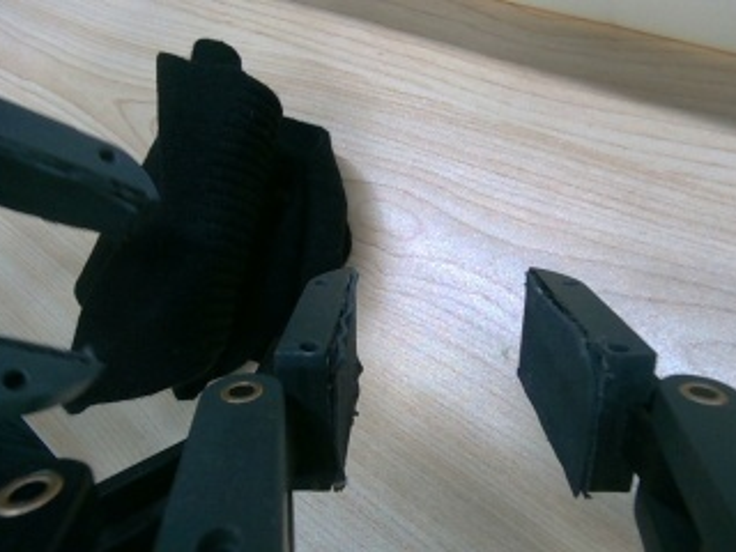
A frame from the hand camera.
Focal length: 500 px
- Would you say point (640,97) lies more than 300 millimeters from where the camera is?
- no
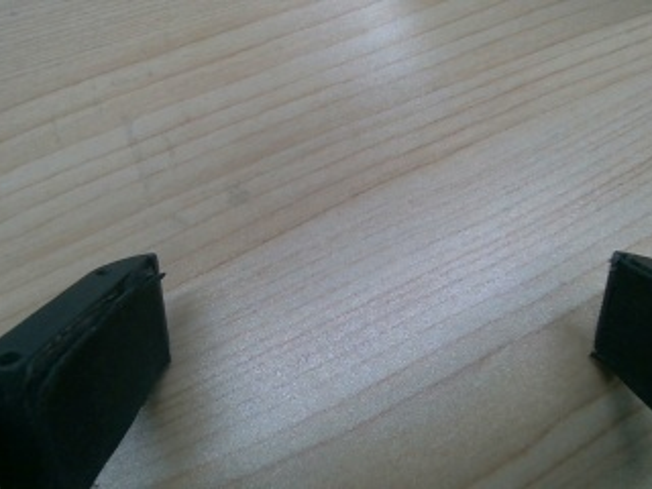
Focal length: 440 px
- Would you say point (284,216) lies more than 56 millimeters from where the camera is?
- yes
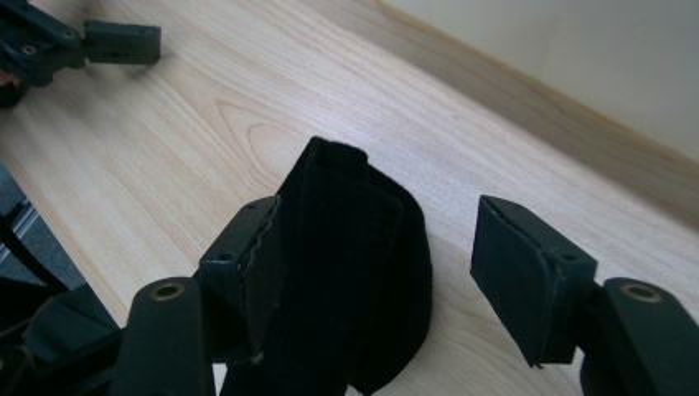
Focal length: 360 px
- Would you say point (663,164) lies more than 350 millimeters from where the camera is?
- no
